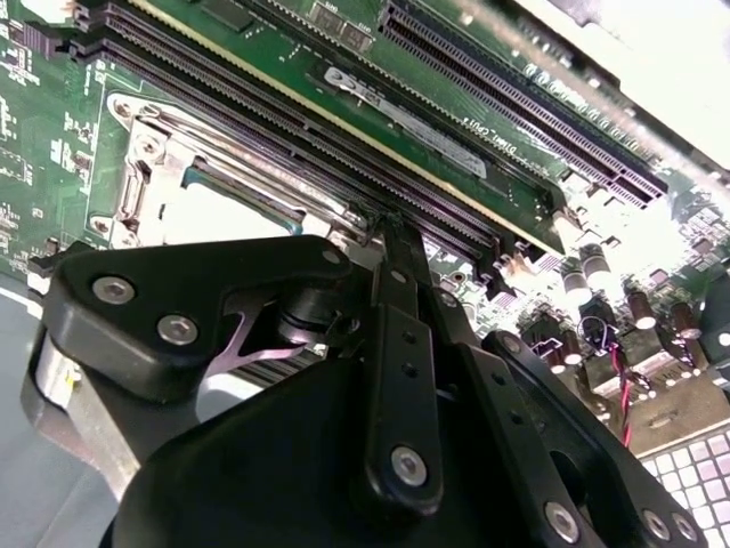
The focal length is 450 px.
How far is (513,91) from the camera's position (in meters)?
0.111

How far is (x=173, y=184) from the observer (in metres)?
0.152

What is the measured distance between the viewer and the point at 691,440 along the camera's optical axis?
151 mm

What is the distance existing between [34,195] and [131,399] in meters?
0.148

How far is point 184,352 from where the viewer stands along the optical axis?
70 mm

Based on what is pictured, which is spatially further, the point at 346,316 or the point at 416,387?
the point at 346,316

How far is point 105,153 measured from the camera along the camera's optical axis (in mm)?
156

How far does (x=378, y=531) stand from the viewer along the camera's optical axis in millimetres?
61

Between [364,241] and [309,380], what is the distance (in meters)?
0.080

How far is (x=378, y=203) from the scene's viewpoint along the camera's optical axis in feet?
0.493

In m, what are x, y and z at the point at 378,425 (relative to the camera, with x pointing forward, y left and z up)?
(0.068, -0.002, -0.023)

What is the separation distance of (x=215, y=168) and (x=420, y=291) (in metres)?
0.078

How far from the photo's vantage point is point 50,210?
17.9cm

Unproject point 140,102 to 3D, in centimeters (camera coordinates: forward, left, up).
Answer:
(14.0, 6.9, 5.2)

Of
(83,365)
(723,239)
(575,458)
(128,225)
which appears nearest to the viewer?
(83,365)

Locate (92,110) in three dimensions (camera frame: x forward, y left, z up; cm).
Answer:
(14.5, 8.8, 5.2)

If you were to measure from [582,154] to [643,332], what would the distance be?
0.083m

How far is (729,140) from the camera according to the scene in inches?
2.08

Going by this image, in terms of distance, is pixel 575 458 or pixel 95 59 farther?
pixel 95 59

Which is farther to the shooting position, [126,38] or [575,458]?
[126,38]

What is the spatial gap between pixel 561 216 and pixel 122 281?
0.108 metres

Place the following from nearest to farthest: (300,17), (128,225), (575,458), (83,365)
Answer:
1. (83,365)
2. (575,458)
3. (300,17)
4. (128,225)
